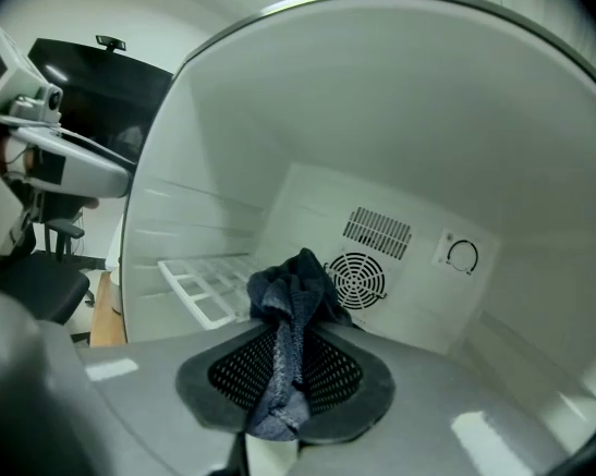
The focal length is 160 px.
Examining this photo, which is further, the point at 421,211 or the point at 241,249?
the point at 241,249

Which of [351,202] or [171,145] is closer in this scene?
[171,145]

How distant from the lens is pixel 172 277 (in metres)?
0.136

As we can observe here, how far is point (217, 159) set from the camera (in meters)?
0.163

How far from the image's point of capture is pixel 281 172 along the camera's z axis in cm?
26.1

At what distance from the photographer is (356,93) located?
8.3cm

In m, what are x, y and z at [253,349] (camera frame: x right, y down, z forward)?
(-0.022, 0.056, 0.072)

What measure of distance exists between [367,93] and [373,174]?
135 millimetres

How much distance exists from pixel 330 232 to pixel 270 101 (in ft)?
0.596

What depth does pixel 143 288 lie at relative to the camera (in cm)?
14.0

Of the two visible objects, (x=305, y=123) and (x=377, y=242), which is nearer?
(x=305, y=123)

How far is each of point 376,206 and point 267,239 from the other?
0.605ft

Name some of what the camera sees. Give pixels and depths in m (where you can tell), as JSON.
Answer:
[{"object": "white wire shelf", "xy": [205, 285]}, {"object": "bunched cloth", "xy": [288, 290], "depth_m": 0.102}]

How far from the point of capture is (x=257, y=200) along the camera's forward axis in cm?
24.6

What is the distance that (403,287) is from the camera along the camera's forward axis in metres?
0.196

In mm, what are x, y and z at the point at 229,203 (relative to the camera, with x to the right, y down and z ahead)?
(-90, -46, 204)

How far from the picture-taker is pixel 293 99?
11.1 cm

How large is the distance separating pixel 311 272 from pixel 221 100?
18.1 cm
